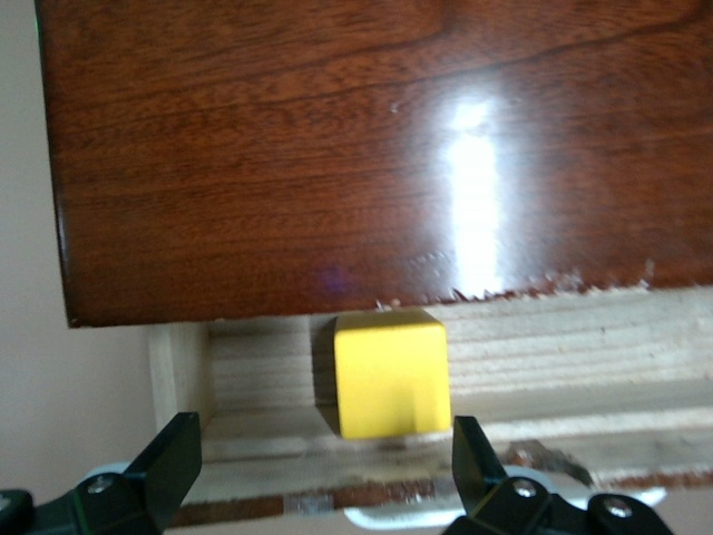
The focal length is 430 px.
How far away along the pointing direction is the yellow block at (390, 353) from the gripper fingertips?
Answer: That'd be 3.1 cm.
